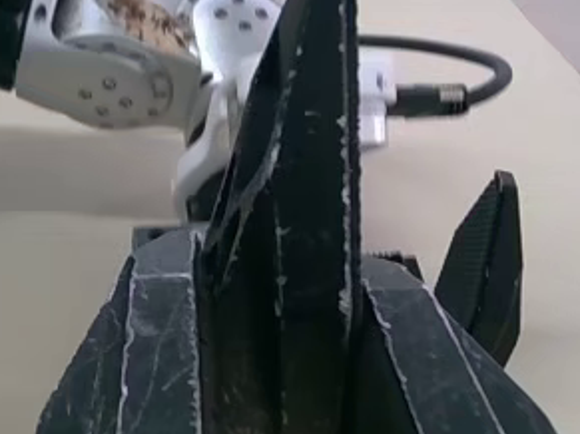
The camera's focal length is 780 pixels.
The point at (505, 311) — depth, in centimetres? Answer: roughly 18.2 cm
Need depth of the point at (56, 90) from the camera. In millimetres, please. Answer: roughly 297 mm
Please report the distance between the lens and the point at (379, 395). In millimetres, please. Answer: roughly 71 mm
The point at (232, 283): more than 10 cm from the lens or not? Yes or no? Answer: no
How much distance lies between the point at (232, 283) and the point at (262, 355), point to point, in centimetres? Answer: roughly 0.7 cm
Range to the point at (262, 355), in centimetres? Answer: roughly 7.7 cm
